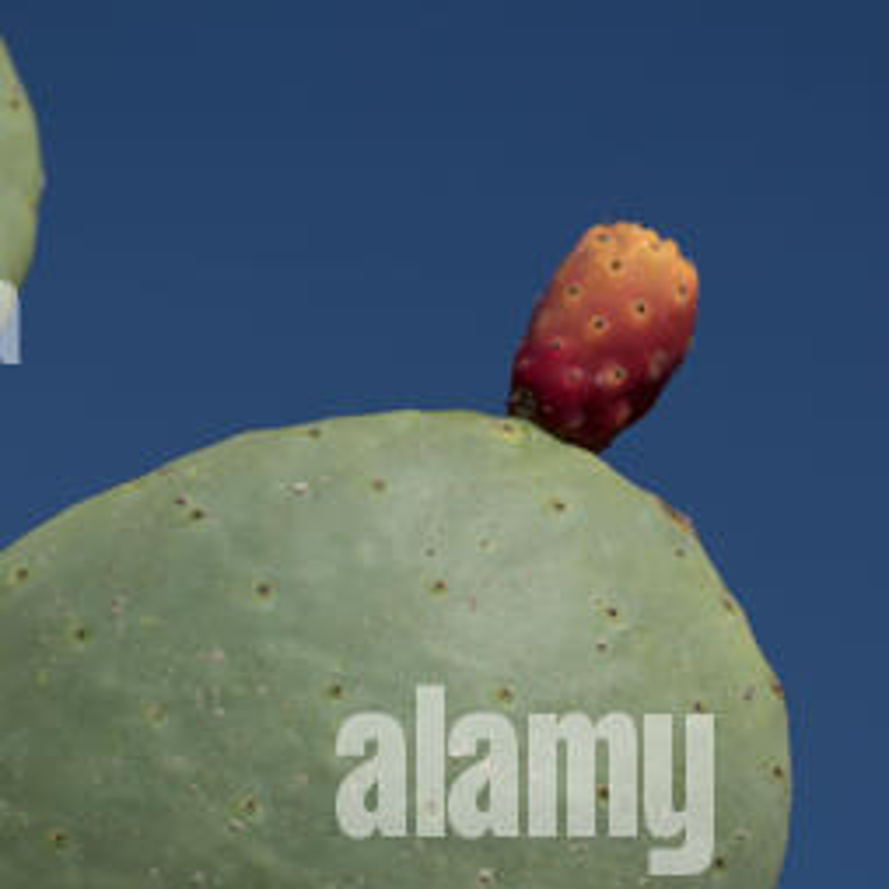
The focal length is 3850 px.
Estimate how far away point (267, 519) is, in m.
1.082
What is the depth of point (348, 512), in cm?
108.1
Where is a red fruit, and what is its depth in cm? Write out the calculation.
Location: (607, 334)
Opposite edges: (551, 432), (659, 236)
Apparent span = √((659 − 551)² + (432 − 236)²) = 224 px
Real span ≈ 6.6 cm
Depth = focal length × real span / apparent span = 3850 × 6.6 / 224 = 113.4 cm
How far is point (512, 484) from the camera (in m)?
1.094
